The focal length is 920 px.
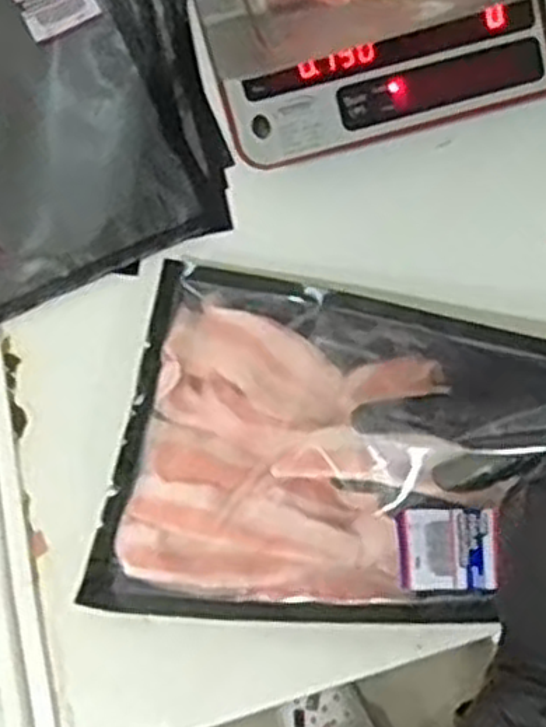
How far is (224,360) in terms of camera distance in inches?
22.16

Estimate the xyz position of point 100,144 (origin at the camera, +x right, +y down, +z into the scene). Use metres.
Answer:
(-0.116, -0.146, 0.615)

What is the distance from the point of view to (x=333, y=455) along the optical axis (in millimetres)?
506

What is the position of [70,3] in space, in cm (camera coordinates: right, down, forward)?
(-14.7, -25.8, 64.8)

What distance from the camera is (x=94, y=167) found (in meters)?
0.61

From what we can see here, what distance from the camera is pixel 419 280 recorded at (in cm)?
58.2

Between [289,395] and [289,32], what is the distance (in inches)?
8.26

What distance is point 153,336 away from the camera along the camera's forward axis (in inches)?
22.58

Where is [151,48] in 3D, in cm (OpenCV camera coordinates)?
(-8.6, -22.1, 63.3)

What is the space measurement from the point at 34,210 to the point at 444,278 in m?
0.27

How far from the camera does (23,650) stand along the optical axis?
21.60 inches

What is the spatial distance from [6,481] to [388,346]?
0.23 metres

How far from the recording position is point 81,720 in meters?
0.54

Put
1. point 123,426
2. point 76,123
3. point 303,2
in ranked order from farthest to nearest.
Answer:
point 76,123
point 123,426
point 303,2

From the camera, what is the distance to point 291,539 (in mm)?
526

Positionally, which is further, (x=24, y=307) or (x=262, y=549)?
(x=24, y=307)

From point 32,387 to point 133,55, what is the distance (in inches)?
9.33

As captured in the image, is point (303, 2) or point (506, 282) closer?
point (303, 2)

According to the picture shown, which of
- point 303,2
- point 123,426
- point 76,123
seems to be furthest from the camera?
point 76,123

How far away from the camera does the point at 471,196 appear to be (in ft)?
1.89

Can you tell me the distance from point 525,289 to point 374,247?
10.0cm

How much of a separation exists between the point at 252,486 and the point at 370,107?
0.24 m

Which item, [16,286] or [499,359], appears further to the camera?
[16,286]
